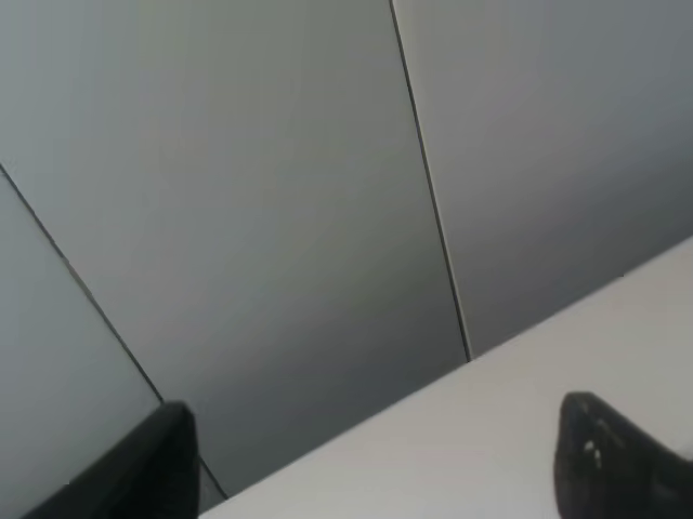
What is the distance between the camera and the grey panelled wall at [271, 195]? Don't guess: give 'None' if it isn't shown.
about 71.6 centimeters
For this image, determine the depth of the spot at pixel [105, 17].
about 56.2 centimeters
